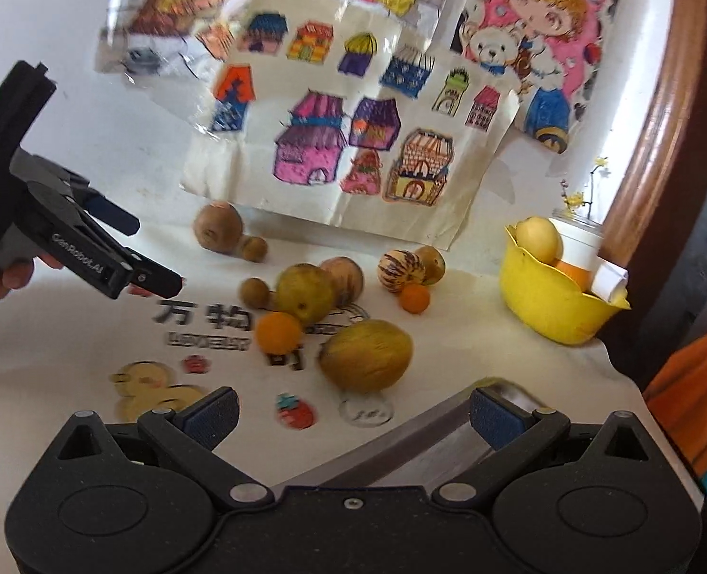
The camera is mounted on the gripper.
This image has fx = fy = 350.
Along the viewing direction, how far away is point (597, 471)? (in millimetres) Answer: 51 millimetres
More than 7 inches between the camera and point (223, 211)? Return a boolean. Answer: true
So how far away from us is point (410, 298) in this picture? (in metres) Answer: 0.376 metres
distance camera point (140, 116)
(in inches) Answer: 12.2 inches
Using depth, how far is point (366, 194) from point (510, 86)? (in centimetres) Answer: 24.6 centimetres
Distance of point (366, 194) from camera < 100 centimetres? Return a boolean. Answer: true
